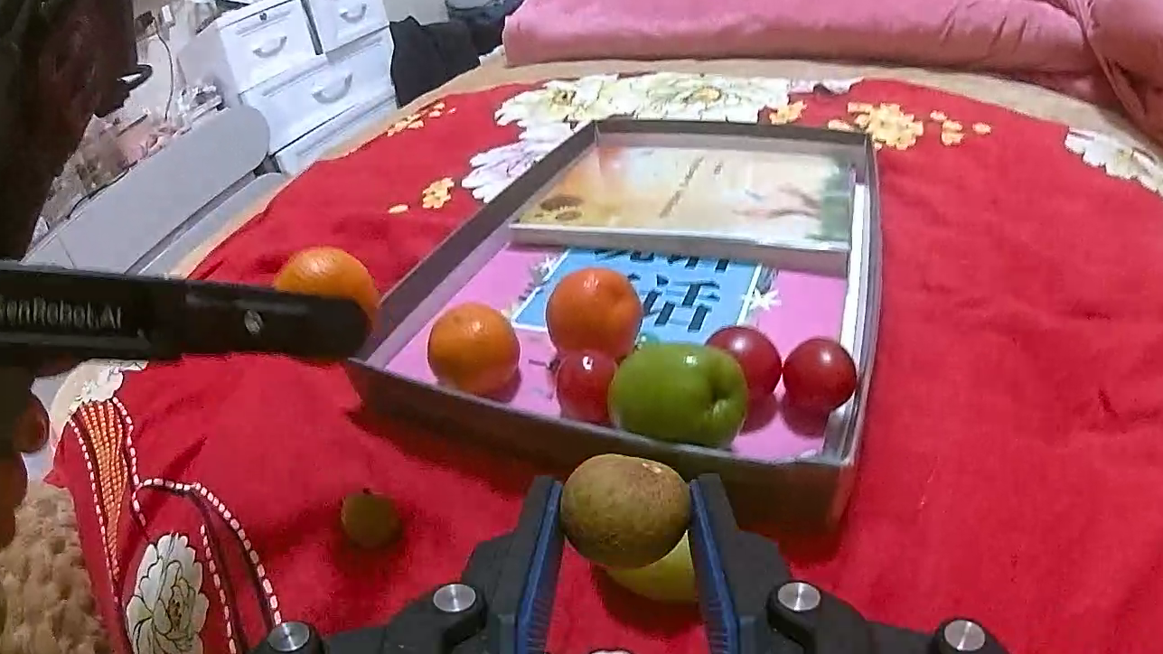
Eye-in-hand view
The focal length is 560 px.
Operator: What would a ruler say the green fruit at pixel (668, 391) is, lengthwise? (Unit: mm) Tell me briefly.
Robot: Best guess, 45 mm.
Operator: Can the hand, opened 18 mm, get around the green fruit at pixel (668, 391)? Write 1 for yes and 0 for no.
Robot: 0
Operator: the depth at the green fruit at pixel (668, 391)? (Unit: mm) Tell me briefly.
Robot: The camera is 174 mm from the green fruit at pixel (668, 391).
